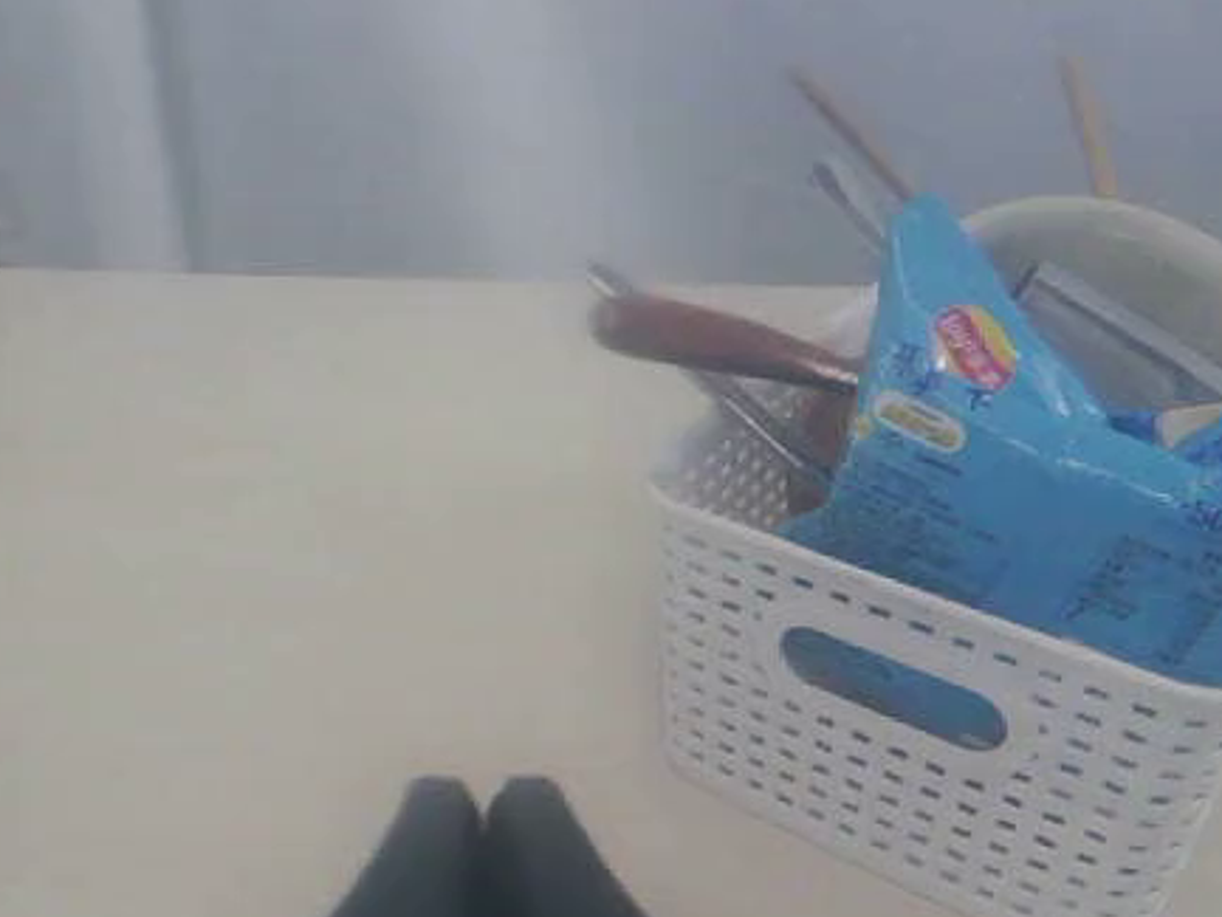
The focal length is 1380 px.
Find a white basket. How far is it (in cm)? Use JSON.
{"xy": [1051, 836], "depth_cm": 32.2}
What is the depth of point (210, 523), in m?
0.516
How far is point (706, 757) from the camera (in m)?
0.384
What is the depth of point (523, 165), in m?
0.969
